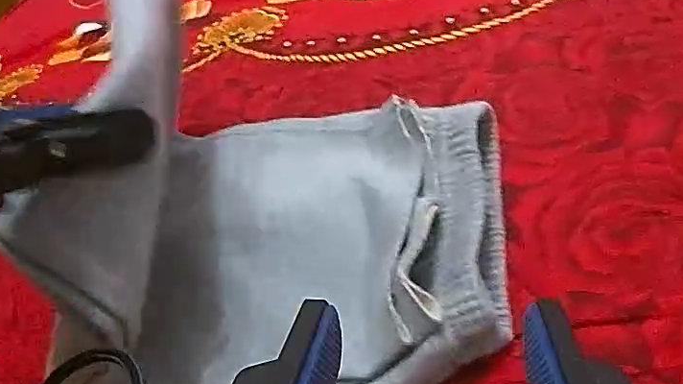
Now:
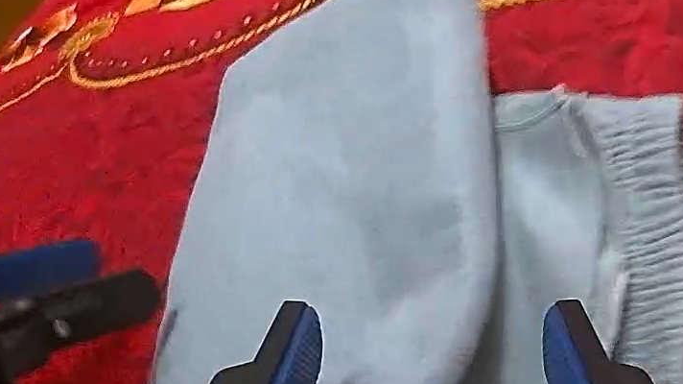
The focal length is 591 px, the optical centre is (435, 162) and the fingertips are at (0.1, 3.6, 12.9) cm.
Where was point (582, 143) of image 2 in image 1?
[409, 131]
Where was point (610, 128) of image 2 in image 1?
[430, 122]
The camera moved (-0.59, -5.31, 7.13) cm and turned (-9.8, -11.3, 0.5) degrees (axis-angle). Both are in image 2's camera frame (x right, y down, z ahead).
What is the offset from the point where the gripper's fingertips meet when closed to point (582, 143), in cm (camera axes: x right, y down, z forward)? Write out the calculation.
Same point in image 1: (409, 131)
Lens distortion: small
Corrected for the turn = (409, 131) rotated by (9.8, 11.3, -0.5) degrees = (527, 26)
Disparity in y = 26 - 143 = -117 px
Pixels from centre = 26 - 162 = -136 px
Depth = (focal length * move down - pixels from centre * move ahead) / disparity = (591 * (-5.31) - (-136) * 7.13) / (-117) = (-3138.21 - (-969.68)) / (-117) = -2168.53 / (-117) = 18.5 cm
Right of the camera = (x - centre x) * depth / focal length = (582 - 435) * 18.5 / 591 = 4.6 cm
Down from the camera = (y - centre y) * depth / focal length = (143 - 162) * 18.5 / 591 = -0.6 cm
Offset = (right, down, depth) - fingertips = (4.6, -0.6, 18.5) - (0.1, 3.6, 12.9) = (4.5, -4.2, 5.6) cm
Between the fingers? no
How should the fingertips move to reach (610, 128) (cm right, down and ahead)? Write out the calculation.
Same point in image 1: (430, 122)
Lens distortion: small
Corrected for the turn = (430, 122) rotated by (9.8, 11.3, -0.5) degrees = (549, 16)
Disparity in y = 16 - 128 = -112 px
Pixels from centre = 16 - 162 = -146 px
Depth = (focal length * move down - pixels from centre * move ahead) / disparity = (591 * (-5.31) - (-146) * 7.13) / (-112) = (-3138.21 - (-1040.98)) / (-112) = -2097.23 / (-112) = 18.7 cm
Right of the camera ≈ 5.8 cm
Down from the camera ≈ -1.1 cm
Offset = (right, down, depth) - fingertips = (5.8, -1.1, 18.7) - (0.1, 3.6, 12.9) = (5.7, -4.7, 5.8) cm
Between the fingers? no
